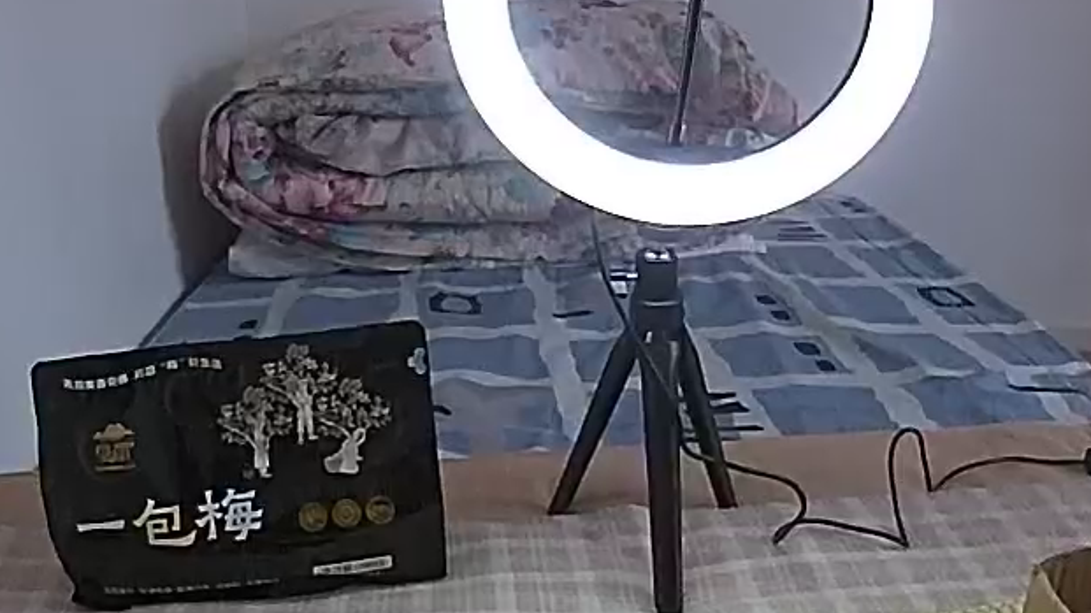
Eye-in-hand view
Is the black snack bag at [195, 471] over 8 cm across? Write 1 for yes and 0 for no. 1
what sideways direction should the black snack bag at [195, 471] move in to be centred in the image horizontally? right
